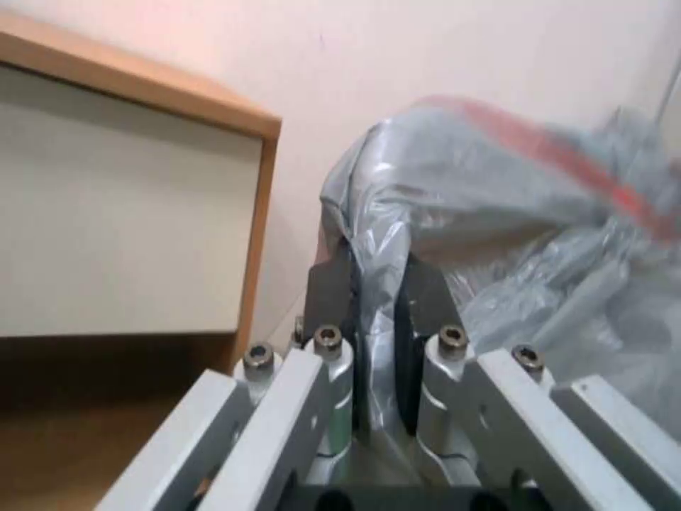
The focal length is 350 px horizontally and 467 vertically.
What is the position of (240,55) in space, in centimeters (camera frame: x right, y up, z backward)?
(-16.2, 24.4, -56.1)

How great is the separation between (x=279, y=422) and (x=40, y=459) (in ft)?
1.803

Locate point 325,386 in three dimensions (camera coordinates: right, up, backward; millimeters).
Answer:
(-4, -25, -88)

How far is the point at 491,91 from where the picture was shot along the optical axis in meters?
0.825

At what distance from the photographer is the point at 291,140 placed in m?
0.636

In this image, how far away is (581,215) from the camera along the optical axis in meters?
0.164

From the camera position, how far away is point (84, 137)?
9.22 inches

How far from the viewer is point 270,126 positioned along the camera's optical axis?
271mm

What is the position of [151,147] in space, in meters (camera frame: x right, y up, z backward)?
(-0.139, 0.060, -0.254)

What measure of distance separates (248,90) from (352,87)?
7.80 inches

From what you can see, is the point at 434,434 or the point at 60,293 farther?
the point at 60,293

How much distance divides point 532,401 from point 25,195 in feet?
0.993

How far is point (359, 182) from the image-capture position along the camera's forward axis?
129 millimetres

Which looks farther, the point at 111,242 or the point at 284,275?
the point at 284,275

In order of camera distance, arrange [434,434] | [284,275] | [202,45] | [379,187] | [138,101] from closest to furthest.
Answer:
[434,434]
[379,187]
[138,101]
[202,45]
[284,275]

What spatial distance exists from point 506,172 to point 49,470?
1.866 ft

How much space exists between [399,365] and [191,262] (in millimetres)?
239

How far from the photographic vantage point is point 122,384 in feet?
1.871

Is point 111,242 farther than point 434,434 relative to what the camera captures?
Yes

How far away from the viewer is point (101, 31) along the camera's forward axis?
18.68 inches

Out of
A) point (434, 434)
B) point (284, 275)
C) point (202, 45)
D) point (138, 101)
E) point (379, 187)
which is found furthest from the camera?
point (284, 275)

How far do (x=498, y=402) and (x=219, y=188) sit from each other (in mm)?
261

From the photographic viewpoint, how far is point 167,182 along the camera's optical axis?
10.56 inches
